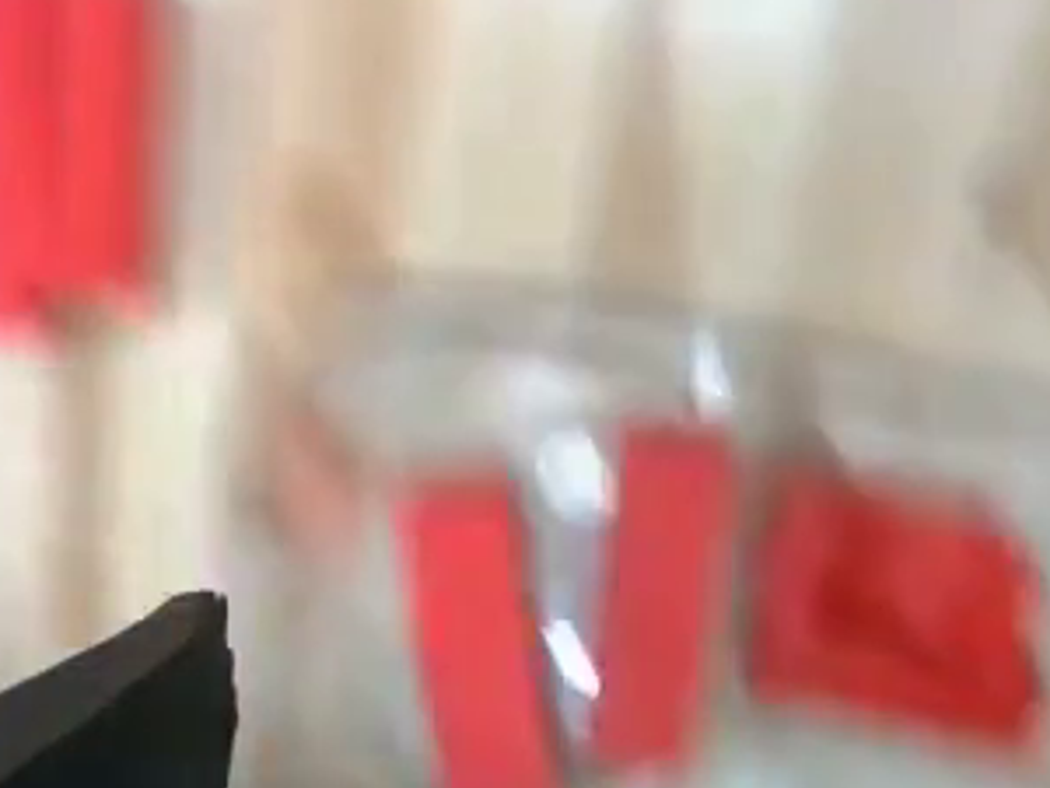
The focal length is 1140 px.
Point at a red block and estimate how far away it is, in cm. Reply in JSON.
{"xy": [460, 523], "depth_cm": 27.9}
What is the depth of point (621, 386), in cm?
28.2
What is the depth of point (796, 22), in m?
0.257
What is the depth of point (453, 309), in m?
0.278
